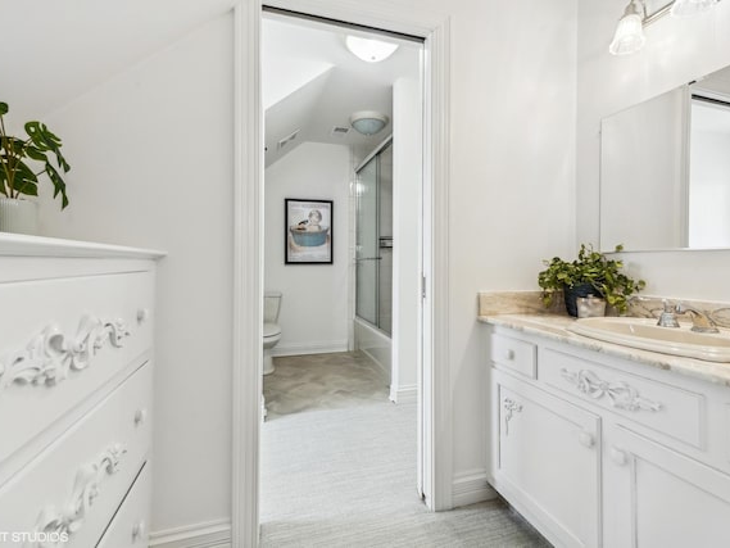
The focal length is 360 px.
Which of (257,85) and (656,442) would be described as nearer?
(656,442)

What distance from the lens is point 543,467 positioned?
1280mm

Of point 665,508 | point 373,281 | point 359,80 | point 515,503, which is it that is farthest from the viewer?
point 373,281

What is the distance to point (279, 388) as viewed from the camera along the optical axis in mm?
3105

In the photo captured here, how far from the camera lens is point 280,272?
4268 millimetres

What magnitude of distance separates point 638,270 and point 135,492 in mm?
2042

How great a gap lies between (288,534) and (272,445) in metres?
0.72

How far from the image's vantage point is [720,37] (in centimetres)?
127

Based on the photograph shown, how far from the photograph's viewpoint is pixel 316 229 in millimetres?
4340

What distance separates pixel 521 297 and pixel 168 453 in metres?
1.58

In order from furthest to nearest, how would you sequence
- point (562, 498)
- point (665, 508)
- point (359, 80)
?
point (359, 80)
point (562, 498)
point (665, 508)

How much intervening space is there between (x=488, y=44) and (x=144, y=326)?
1821 millimetres

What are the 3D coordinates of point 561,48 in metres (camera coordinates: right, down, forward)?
(0.97, -1.11, 1.76)

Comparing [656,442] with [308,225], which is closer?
[656,442]

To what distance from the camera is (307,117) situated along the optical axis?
11.3 feet

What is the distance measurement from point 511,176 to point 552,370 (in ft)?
2.99

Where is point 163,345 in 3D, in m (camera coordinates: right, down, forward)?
(-0.71, 0.26, 1.31)

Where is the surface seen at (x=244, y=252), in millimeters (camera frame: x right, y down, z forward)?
(-443, -81, 1352)

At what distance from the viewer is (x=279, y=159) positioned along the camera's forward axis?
422 centimetres

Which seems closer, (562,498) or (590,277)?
(562,498)

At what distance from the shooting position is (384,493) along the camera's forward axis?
1.70 meters

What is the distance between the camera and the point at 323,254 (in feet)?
14.4

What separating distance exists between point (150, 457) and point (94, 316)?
0.74 m
